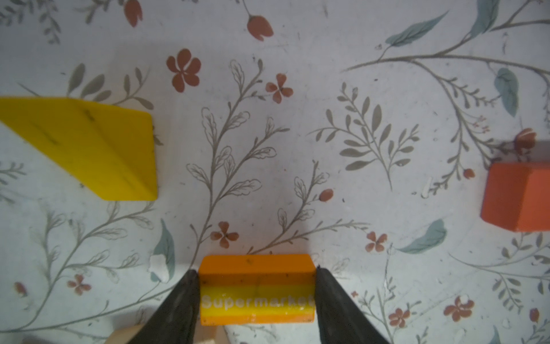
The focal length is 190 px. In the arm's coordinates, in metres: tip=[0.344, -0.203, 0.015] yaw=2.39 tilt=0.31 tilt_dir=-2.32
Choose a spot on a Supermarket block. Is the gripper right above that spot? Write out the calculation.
Supermarket block: at (255, 293)
Going straight down, the gripper lands at: (257, 281)
Offset right in the image: about -0.001 m
Offset up in the image: about -0.004 m
Image right, in the arm's axes = (cos(yaw), sin(yaw)) = (cos(2.39), sin(2.39)) = (-0.731, 0.683)
Image up, in the arm's axes = (-sin(yaw), cos(yaw)) = (-0.683, -0.731)
Move = offset right * image right + offset up * image up = -0.001 * (-0.731, 0.683) + (-0.004) * (-0.683, -0.731) = (0.003, 0.002) m
Goal = tip + move = (0.344, -0.203) + (0.003, 0.002) = (0.347, -0.201) m
Distance to move = sqrt(0.003^2 + 0.002^2) = 0.004 m
Lined up (within 0.02 m)? 0.004 < 0.02, so yes
